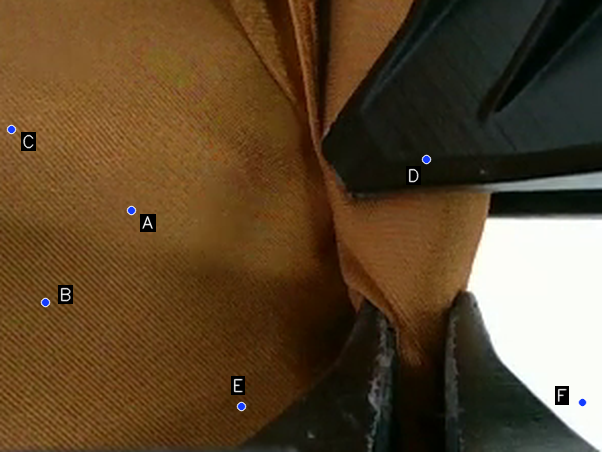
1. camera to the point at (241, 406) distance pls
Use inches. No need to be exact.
6 in
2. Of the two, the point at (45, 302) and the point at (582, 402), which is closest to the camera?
the point at (45, 302)
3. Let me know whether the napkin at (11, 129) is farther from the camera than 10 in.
no
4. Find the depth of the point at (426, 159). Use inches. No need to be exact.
5 in
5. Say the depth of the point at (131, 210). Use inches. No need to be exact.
5 in
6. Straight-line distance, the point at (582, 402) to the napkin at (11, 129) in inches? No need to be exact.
5 in
